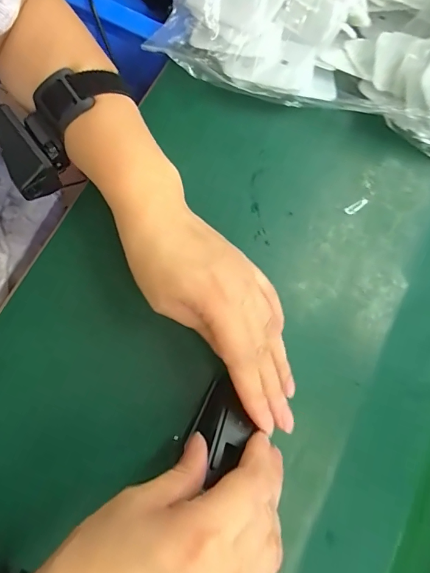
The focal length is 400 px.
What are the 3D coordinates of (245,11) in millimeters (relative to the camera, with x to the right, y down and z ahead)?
(23, -207, 274)

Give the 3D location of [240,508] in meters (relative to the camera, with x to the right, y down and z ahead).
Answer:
(0.009, 0.095, 0.203)

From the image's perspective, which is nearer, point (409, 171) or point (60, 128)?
point (60, 128)

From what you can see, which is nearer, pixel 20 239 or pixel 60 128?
pixel 60 128

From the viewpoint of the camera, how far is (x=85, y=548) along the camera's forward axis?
0.619 feet

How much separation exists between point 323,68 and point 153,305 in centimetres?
23.1

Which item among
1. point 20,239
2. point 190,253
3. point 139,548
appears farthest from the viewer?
point 20,239

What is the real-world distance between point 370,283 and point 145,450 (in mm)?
196

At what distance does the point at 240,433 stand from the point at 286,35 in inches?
11.30

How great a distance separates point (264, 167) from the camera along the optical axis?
0.311 meters

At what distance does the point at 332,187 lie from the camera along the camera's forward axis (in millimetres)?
316

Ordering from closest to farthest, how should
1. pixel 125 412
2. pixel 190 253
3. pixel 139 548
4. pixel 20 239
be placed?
1. pixel 139 548
2. pixel 190 253
3. pixel 125 412
4. pixel 20 239

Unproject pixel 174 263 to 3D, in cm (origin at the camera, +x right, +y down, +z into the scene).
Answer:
(-2.5, -1.5, 23.5)

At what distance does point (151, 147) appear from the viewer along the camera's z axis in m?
0.253

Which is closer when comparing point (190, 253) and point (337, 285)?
point (190, 253)

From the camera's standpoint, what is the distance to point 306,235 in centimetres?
31.2

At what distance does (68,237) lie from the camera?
287 mm

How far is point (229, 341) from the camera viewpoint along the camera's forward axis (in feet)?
0.794

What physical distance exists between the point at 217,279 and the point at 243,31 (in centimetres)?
19.3

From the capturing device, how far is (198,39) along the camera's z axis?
0.278 meters

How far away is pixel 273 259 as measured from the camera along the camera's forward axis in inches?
12.16

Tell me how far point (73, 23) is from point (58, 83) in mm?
61
